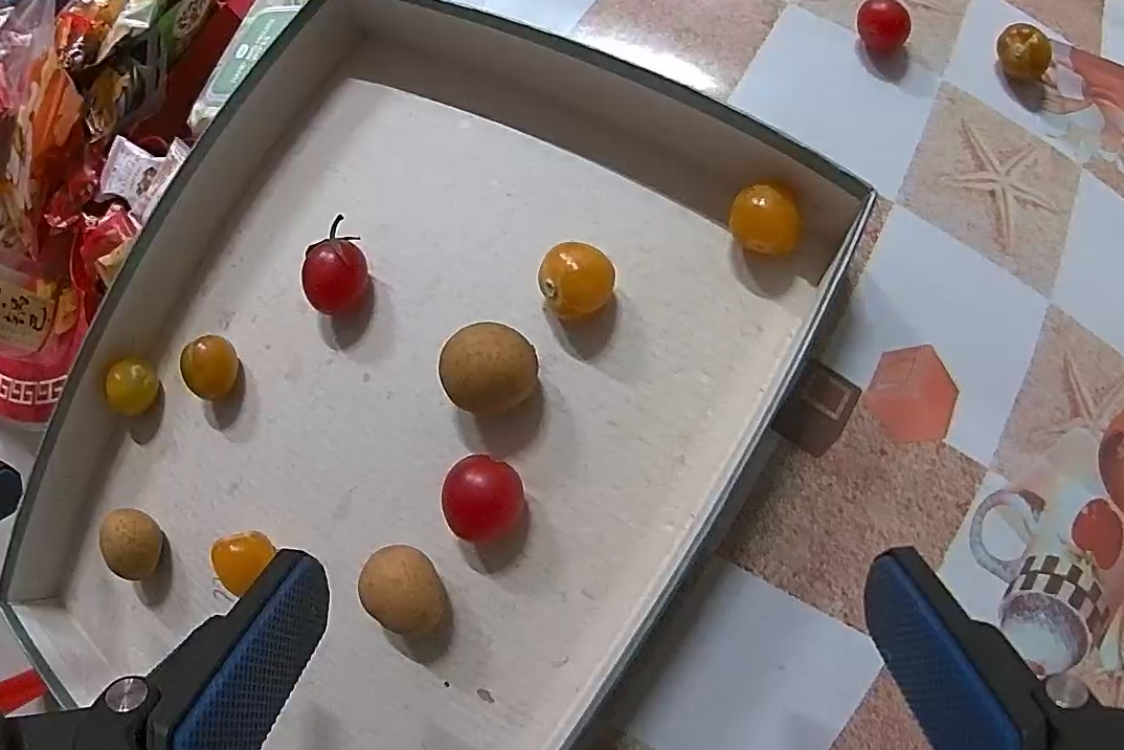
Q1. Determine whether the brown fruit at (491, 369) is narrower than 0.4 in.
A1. no

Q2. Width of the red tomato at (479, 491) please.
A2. 0.9 in

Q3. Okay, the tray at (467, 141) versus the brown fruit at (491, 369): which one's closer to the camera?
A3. the brown fruit

